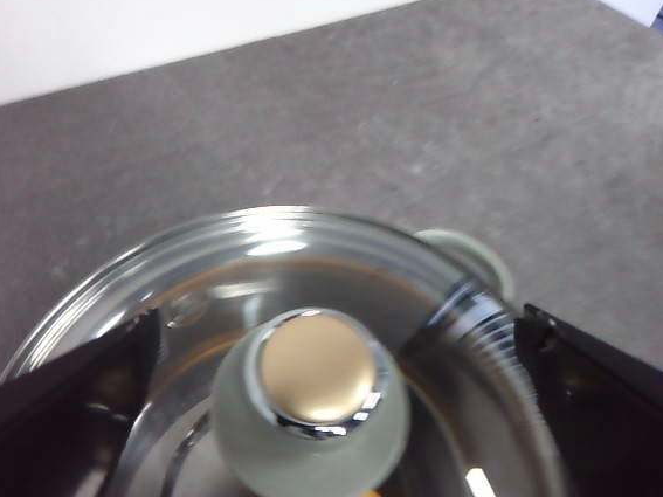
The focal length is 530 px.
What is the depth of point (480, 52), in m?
0.72
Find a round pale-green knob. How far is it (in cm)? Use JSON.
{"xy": [311, 405], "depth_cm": 17.1}
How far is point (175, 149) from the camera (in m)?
0.53
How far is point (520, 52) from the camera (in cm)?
73.1
